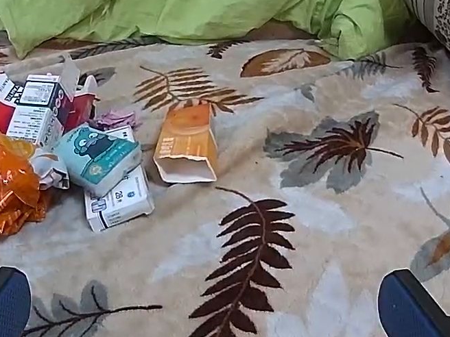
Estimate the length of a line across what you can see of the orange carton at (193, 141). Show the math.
True size ≈ 5.2 cm
Edges: (156, 143), (215, 141)
Size in pixels = sqrt((215 - 156)^2 + (143 - 141)^2) = 59 px
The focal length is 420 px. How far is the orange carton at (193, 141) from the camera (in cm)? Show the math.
Depth = focal length * true size / size in pixels = 420 * 5.2 / 59 = 37.0 cm
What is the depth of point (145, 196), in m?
0.316
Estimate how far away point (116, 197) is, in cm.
32.0
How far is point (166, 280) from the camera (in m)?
0.268
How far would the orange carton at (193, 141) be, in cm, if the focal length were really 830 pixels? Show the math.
Depth = focal length * true size / size in pixels = 830 * 5.2 / 59 = 73.2 cm
